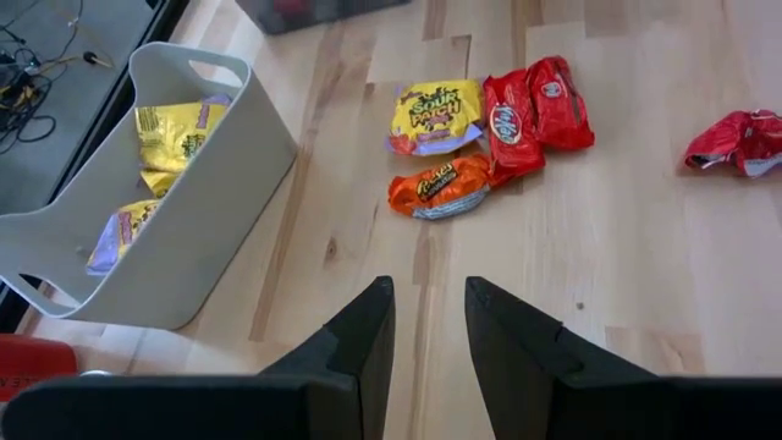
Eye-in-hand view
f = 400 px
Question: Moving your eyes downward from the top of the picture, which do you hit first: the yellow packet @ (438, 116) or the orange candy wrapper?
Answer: The yellow packet.

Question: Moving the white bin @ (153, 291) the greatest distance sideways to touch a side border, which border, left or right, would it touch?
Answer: Right.

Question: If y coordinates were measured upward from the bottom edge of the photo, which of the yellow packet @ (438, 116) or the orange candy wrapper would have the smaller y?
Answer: The orange candy wrapper.

